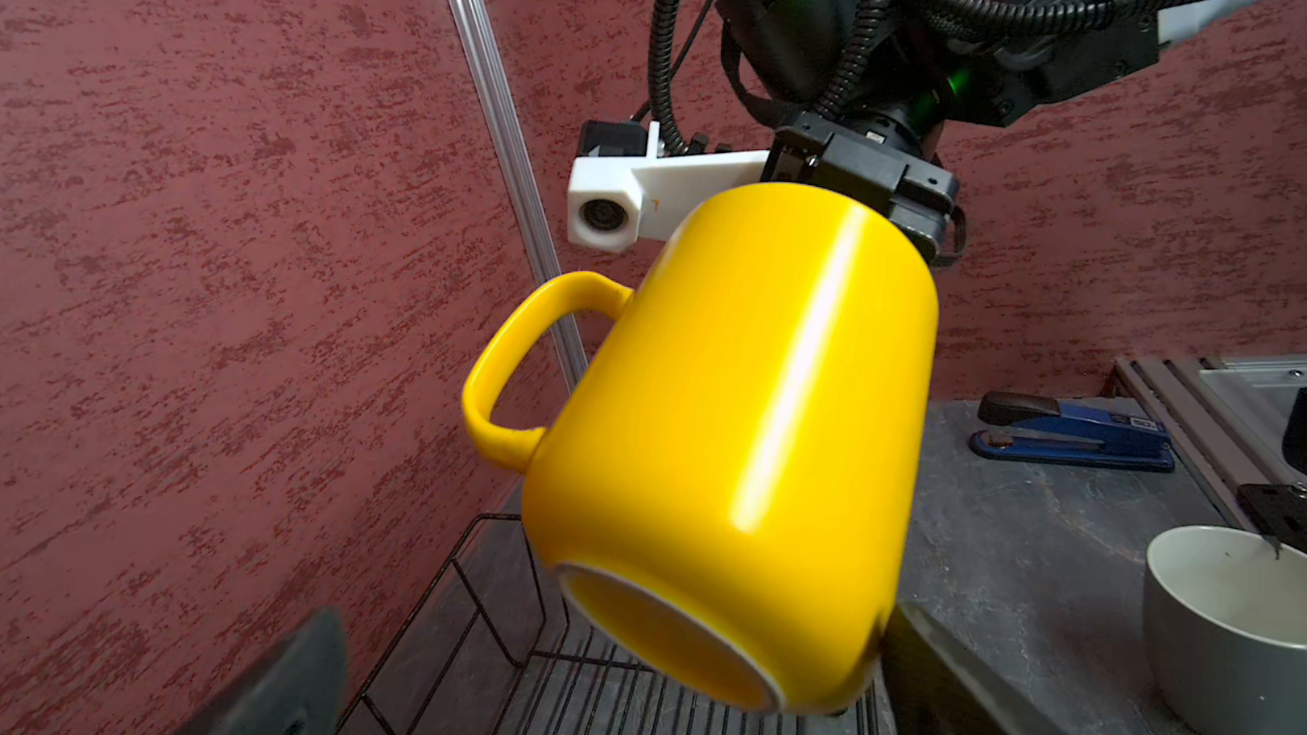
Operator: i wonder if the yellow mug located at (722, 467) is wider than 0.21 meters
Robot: No.
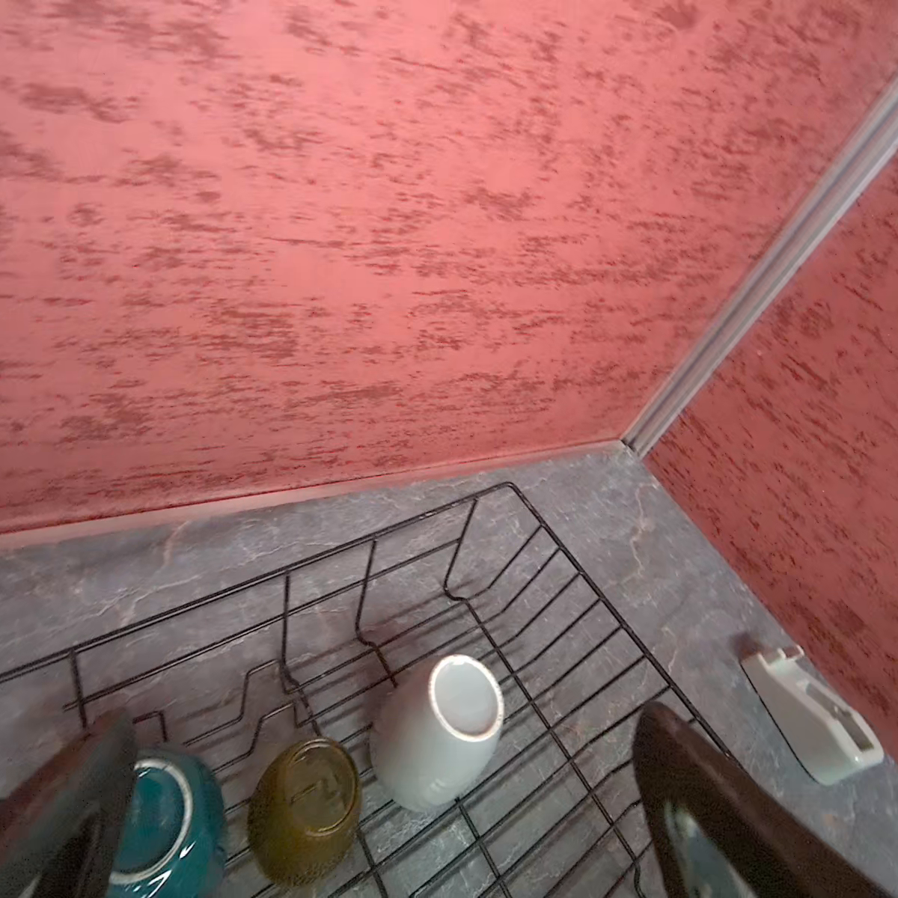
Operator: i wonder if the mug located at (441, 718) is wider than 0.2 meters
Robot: No.
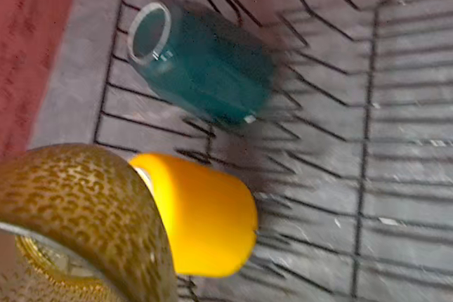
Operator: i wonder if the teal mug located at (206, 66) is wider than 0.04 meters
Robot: Yes.
